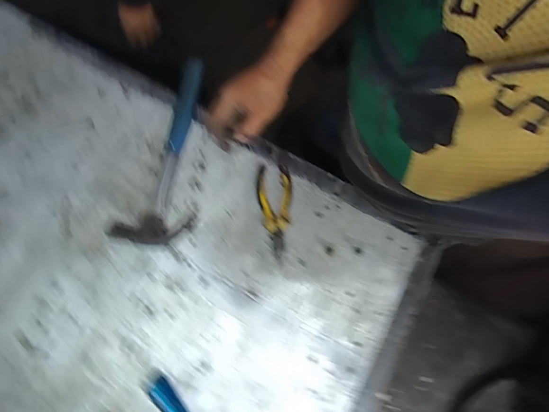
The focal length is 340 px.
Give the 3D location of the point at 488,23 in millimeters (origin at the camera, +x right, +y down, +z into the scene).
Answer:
(131, -112, 208)

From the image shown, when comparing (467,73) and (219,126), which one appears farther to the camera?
(219,126)

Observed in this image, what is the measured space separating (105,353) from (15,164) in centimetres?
34.4

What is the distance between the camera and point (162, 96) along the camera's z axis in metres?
0.61

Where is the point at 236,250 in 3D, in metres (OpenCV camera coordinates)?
(-0.062, 0.071, 0.545)

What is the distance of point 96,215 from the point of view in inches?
21.61

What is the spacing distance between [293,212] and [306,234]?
0.04 meters

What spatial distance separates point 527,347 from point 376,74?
492 mm

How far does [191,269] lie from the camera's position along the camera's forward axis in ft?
1.76

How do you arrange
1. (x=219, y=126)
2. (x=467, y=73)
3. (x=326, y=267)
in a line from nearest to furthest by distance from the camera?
(x=467, y=73) → (x=219, y=126) → (x=326, y=267)

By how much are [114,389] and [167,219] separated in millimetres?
260

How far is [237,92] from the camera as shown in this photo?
0.47 m

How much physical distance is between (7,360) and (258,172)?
466mm

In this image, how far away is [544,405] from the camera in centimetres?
44.2

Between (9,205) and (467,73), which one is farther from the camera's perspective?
(9,205)

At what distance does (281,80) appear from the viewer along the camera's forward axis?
18.91 inches

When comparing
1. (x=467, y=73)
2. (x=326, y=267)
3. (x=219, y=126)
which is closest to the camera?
(x=467, y=73)

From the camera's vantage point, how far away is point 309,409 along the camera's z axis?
49.0 centimetres

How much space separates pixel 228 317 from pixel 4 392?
0.33 metres

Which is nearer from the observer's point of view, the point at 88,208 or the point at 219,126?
the point at 219,126

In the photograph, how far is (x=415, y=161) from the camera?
304 millimetres

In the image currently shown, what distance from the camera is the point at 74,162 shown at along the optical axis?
0.57 m

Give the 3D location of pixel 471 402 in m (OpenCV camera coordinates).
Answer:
(0.288, 0.287, 0.496)
